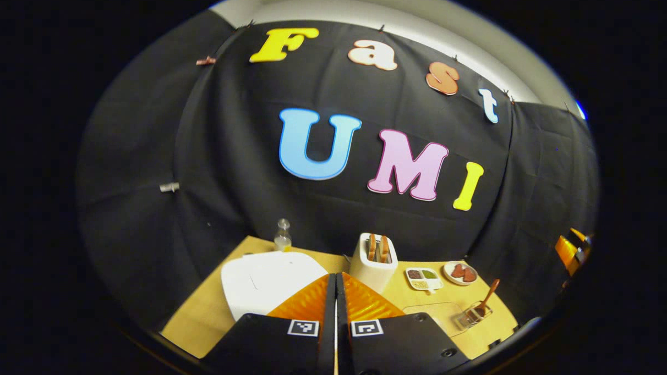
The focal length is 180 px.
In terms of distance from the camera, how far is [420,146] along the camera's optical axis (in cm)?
72.0

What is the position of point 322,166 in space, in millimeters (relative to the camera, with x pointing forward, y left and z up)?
(722, 47, 100)

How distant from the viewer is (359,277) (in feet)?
1.587

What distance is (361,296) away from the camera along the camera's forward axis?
3.83 inches

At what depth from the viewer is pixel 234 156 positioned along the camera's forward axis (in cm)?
67.9

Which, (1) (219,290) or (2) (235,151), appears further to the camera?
(2) (235,151)

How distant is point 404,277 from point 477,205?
69.5cm

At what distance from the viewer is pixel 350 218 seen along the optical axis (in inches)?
30.68

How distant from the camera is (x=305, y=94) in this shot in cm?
64.7

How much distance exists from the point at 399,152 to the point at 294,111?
0.493m

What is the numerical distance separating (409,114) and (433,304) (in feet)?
2.903

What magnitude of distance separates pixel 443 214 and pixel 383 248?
0.532 meters

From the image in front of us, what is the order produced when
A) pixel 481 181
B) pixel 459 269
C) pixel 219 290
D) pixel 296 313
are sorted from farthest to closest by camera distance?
pixel 481 181 → pixel 459 269 → pixel 219 290 → pixel 296 313

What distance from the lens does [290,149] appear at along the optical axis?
698 millimetres

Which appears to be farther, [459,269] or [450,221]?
[450,221]

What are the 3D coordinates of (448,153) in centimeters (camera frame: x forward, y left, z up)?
(72.7, -56.8, 19.6)

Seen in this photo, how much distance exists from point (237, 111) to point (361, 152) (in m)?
0.592

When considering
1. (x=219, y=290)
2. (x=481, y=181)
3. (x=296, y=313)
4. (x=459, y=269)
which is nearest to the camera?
(x=296, y=313)

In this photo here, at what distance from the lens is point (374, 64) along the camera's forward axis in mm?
622

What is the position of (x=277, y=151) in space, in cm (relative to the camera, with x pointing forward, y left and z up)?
(69.5, 23.5, 17.2)

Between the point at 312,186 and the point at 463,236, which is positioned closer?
the point at 312,186

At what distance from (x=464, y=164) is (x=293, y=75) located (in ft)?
3.208

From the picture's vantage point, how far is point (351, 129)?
2.282ft
